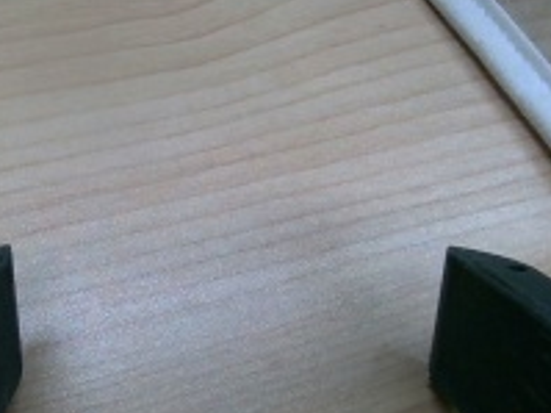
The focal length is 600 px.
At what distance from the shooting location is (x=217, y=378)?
0.431 feet

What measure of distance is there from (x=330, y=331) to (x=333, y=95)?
77mm

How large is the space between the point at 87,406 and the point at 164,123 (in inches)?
3.25

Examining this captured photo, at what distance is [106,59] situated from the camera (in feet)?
0.589

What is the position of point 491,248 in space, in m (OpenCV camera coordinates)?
(0.055, 0.011, 0.169)

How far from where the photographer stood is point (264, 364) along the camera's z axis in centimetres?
13.6

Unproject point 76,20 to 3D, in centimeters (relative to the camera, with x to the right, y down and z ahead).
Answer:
(-6.3, -5.9, 18.6)

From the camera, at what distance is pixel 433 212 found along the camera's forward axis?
0.171 m

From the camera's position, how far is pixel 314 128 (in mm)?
180

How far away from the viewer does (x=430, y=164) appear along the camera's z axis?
181mm

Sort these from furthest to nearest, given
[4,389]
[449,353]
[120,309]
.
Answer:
[120,309] > [449,353] > [4,389]

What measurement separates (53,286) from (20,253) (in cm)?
1.3

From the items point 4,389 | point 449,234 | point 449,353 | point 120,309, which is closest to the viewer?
point 4,389

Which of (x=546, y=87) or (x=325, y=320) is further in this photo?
(x=546, y=87)

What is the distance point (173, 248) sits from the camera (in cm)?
14.8

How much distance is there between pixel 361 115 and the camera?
0.187 m

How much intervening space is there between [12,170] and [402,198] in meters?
0.105

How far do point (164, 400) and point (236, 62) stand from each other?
0.353ft

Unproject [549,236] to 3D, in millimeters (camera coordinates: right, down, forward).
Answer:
(71, 9, 174)

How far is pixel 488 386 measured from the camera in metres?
0.096

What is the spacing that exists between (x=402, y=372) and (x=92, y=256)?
7.8cm

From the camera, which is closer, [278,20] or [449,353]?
[449,353]

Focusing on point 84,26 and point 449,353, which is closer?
point 449,353
